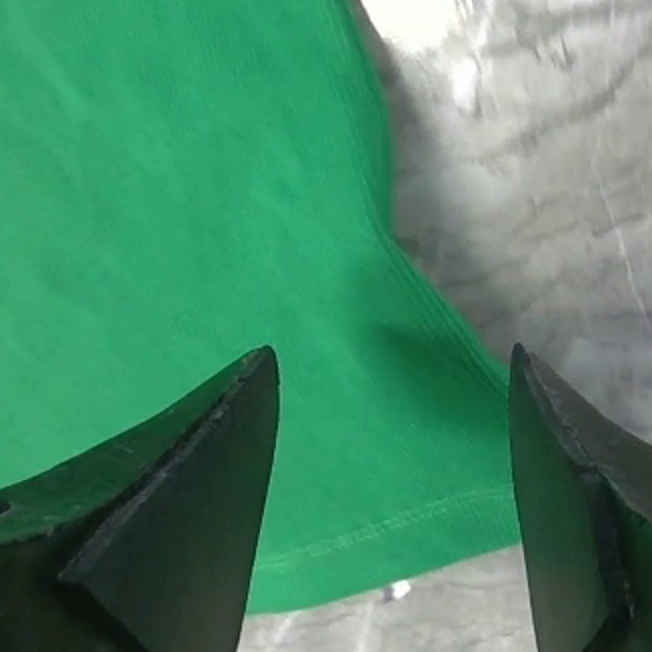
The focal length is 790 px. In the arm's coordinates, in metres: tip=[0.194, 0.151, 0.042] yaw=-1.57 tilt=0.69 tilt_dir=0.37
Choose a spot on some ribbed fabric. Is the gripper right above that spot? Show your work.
Ribbed fabric: pixel (75, 129)
Where the gripper would land: (439, 321)
Error right in the picture ≈ -0.093 m
Error up in the picture ≈ 0.043 m
Picture right, in the arm's axes = (cos(yaw), sin(yaw)) = (cos(-1.57), sin(-1.57)) = (0.001, -1.000)
Picture up, in the arm's axes = (-sin(yaw), cos(yaw)) = (1.000, 0.001)
Move = error right × picture right + error up × picture up = -0.093 × (0.001, -1.000) + 0.043 × (1.000, 0.001) = (0.043, 0.093) m
Target = tip + move = (0.194, 0.151) + (0.043, 0.093) = (0.237, 0.244) m
Distance to move = √(0.043² + 0.093²) = 0.102 m
Lined up (within 0.02 m)? 0.102 ≥ 0.02, so no
